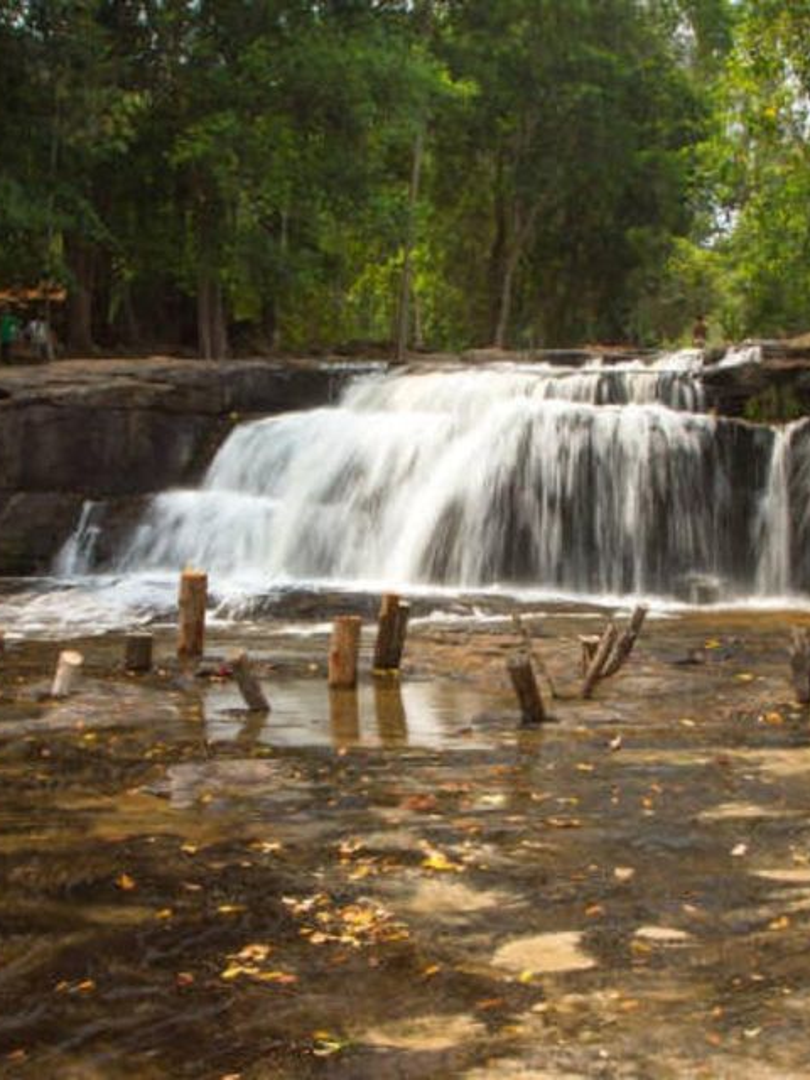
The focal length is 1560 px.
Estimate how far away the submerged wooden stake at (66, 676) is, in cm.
1200.8
